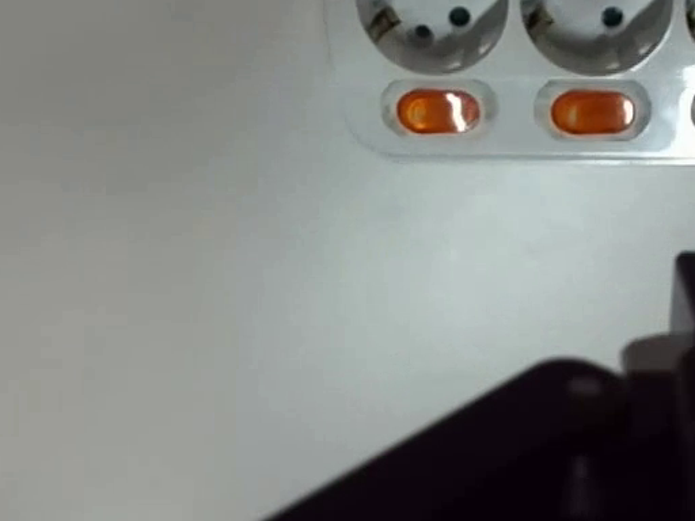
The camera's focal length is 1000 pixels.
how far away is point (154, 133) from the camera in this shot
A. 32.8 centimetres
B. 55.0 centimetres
A
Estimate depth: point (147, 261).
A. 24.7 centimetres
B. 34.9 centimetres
B
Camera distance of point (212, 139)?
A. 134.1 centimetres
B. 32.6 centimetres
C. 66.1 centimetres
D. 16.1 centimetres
B
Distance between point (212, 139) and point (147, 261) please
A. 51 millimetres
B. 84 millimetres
A
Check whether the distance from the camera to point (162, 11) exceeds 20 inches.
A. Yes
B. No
B
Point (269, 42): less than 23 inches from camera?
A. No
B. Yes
B
